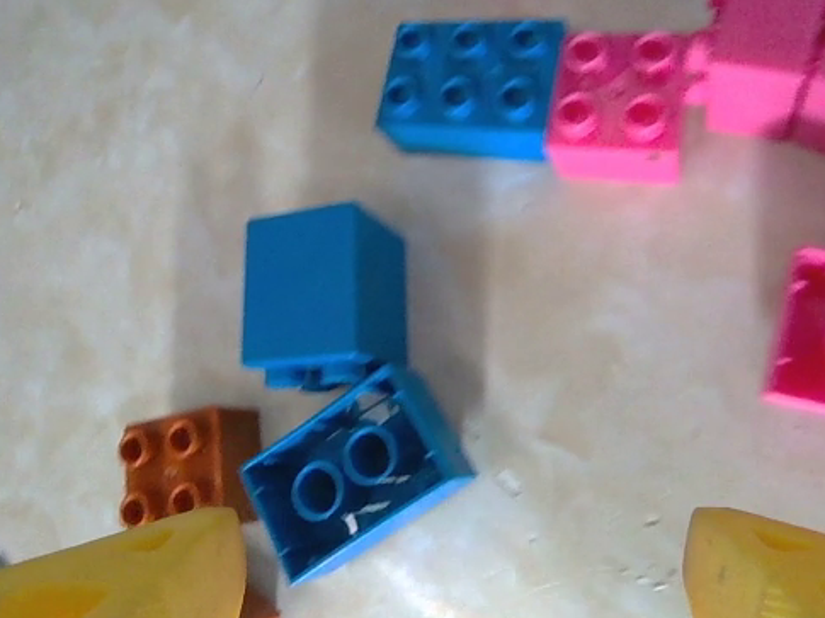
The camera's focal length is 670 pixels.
(1) Sideways distance, fingertips to the orange-brown lego @ (182, 460)?
A. right 74 mm
B. left 74 mm
Solution: B
(2) If I want the fingers aimed exactly at the blue brick @ (466, 91), how do I shift them without going forward?
A. right 1 mm, down 44 mm
B. right 1 mm, up 44 mm
Solution: B
(3) Along the tool's pointing axis, how far past the tip is the orange-brown lego @ (182, 460)?
A. 113 mm
B. 71 mm
Solution: B
(4) From the wrist camera view, is the blue lego @ (327, 309) on the gripper's left side?
A. Yes
B. No
Solution: A
